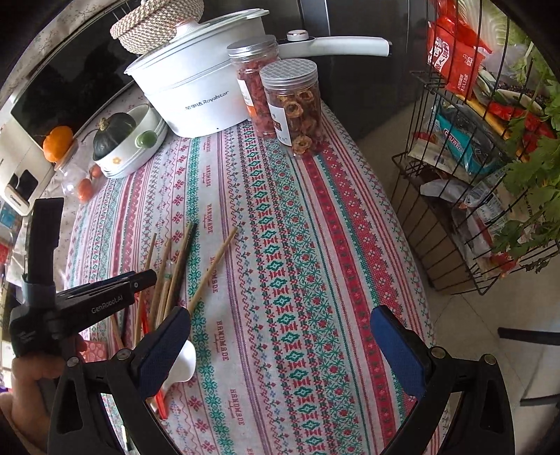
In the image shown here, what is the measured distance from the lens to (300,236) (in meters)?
0.217

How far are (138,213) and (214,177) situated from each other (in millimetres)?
137

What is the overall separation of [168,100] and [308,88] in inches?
7.93

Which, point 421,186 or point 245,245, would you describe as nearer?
point 245,245

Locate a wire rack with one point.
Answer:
[473,196]

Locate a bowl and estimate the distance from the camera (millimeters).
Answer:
(129, 154), 274 millimeters

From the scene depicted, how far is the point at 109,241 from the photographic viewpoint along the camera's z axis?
0.892ft

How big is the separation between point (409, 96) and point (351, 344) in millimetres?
936

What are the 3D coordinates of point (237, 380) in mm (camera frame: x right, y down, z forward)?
(-42, 127, 173)

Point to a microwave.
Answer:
(63,91)

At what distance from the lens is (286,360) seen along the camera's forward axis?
17.4cm

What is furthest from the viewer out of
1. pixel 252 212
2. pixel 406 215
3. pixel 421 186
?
pixel 406 215

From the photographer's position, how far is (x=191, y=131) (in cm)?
28.6

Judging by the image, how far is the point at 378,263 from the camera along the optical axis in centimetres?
18.7

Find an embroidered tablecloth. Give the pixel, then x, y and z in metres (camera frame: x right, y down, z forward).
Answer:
[315,266], at (0.032, 0.019, 0.202)

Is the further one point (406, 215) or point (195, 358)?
point (406, 215)

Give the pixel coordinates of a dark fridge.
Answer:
(350, 70)

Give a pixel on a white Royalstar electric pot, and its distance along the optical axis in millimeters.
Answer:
(203, 91), 217 millimeters

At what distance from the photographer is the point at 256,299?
0.660 feet

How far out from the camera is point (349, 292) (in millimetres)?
185

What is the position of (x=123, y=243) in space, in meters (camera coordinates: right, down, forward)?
(-0.241, -0.005, 0.264)

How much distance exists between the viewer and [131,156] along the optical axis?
279 millimetres

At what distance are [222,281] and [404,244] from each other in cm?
19.2
